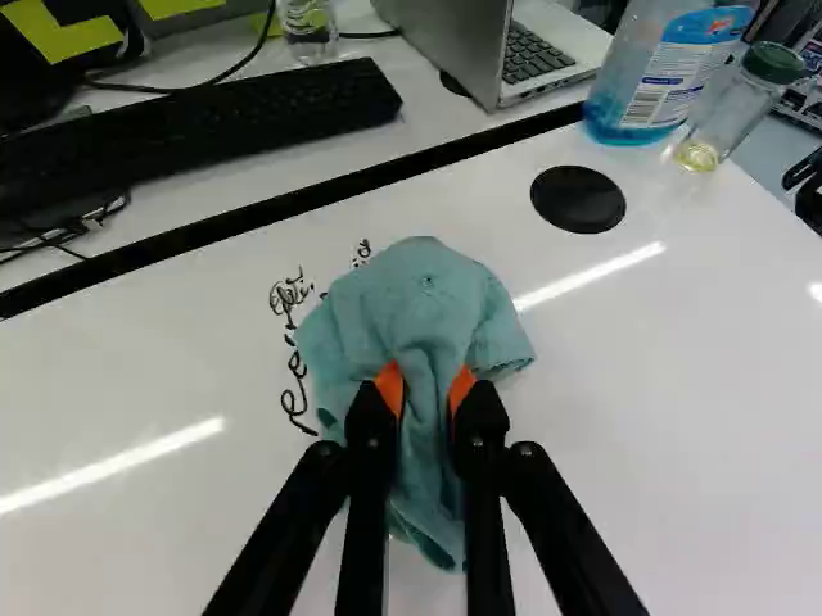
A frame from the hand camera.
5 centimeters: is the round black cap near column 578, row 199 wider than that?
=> Yes
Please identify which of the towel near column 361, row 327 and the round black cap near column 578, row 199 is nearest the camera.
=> Looks like the towel.
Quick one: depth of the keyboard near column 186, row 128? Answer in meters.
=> The keyboard near column 186, row 128 sits about 0.299 meters away.
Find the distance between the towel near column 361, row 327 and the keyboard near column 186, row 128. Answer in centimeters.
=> I'd say 31.3 centimeters.
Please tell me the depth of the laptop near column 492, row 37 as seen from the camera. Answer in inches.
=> 11.1 inches or so.
